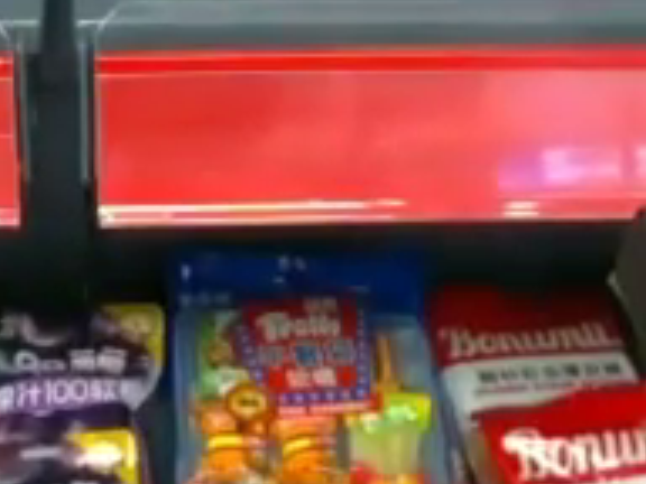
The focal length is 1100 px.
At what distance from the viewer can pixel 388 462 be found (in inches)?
24.59

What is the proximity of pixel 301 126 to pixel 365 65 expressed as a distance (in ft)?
0.063

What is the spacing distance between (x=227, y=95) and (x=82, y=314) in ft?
1.510

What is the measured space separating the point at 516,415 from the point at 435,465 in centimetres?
5.7

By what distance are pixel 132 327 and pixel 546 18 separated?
1.499 feet

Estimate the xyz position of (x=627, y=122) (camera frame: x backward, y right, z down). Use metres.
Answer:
(-0.269, 0.066, -0.026)

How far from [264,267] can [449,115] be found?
1.467 ft

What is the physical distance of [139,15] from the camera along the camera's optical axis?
0.252m

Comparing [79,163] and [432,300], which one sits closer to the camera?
[79,163]

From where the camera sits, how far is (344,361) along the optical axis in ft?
2.173

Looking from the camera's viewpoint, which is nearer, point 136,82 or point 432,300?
point 136,82

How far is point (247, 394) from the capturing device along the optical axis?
0.636 meters

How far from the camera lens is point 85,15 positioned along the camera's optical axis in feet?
0.829

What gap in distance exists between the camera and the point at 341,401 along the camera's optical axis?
0.644m

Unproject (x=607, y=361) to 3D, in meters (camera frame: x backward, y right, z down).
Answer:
(-0.701, 0.164, 0.073)

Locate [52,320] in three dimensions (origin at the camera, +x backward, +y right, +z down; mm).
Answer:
(-680, -172, 51)

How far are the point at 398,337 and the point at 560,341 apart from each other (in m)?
0.104

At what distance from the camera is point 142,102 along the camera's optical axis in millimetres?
248

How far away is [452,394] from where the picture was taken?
26.95 inches

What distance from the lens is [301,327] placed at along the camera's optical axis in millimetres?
673
